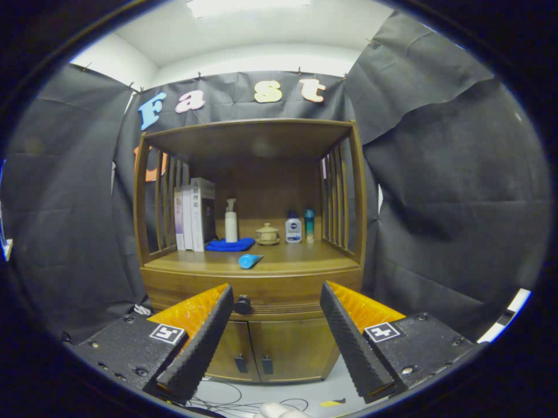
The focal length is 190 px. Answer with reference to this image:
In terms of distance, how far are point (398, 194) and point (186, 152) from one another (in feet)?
3.176

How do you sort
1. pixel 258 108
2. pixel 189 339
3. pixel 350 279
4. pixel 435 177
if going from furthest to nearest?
pixel 258 108
pixel 435 177
pixel 350 279
pixel 189 339

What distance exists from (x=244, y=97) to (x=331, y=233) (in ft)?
4.106

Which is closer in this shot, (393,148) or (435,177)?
(435,177)

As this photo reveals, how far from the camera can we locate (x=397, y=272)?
75.9 cm

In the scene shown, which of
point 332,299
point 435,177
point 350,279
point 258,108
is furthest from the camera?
point 258,108

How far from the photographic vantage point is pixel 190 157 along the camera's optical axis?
0.618m

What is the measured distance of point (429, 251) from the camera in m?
0.585

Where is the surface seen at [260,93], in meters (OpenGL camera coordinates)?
(-0.137, 1.011, -1.152)

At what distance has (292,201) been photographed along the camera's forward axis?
0.751 meters

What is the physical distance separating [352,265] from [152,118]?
1639mm

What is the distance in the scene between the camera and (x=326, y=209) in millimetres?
683

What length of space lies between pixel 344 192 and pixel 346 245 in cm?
16.8

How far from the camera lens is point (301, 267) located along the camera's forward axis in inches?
16.01

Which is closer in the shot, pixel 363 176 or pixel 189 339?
pixel 189 339

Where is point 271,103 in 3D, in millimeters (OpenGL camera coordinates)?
(-56, 886, -1161)

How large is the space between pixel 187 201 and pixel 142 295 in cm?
101.6

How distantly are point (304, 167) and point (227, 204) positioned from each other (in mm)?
360

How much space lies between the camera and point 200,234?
1.866 feet

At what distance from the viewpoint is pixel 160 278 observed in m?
0.353

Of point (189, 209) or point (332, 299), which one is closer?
point (332, 299)

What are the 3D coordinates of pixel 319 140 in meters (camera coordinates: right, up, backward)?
(0.120, 0.234, -0.516)

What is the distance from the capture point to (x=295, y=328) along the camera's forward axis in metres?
0.359
